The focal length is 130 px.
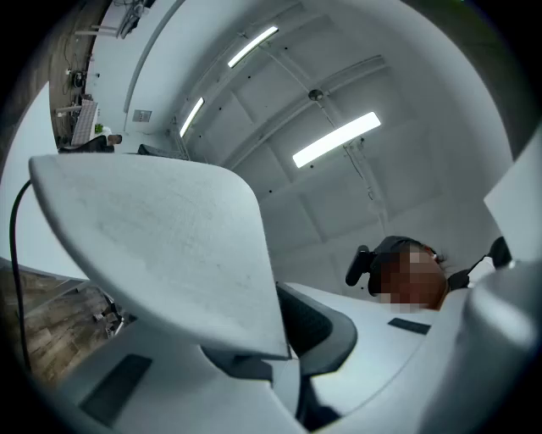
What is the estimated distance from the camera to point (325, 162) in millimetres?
2233

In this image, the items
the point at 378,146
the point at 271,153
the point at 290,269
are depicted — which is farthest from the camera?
the point at 290,269

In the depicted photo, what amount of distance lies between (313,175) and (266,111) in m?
1.68

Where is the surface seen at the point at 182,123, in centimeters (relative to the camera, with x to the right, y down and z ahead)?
(-288.1, -303.6, 302.4)

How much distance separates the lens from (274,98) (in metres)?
2.05

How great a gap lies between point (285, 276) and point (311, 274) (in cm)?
76.6

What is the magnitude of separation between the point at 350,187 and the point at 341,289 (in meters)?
2.43

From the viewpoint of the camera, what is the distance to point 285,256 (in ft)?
10.71

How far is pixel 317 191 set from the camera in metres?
2.48

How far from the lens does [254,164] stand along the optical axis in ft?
9.36

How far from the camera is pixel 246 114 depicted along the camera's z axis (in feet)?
7.93

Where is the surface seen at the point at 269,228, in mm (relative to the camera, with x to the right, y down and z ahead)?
(-73, 268, 3258)

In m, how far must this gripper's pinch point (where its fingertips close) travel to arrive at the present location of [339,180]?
2.59

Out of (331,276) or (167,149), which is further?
(167,149)

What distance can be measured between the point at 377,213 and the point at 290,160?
1.85 metres

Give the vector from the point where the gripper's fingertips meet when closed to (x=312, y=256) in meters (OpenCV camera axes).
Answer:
(0.953, 0.863, 2.793)

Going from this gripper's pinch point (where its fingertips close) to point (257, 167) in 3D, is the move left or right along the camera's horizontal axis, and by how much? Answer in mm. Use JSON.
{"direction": "left", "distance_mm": 350}

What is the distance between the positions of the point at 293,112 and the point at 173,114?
13.228 feet

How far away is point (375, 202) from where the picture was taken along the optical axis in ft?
4.53

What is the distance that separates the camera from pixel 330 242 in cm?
263.6

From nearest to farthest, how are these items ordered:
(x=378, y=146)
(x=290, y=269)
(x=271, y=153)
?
(x=378, y=146), (x=271, y=153), (x=290, y=269)

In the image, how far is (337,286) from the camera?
108.13 inches

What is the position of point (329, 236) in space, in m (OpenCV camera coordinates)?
(1.225, 0.393, 2.629)

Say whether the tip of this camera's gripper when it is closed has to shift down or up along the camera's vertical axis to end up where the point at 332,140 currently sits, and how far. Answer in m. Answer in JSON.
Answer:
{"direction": "up", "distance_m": 0.992}

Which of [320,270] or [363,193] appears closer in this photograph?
[363,193]

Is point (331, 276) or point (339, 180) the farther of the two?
point (331, 276)

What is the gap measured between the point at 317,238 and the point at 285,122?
2.48 m
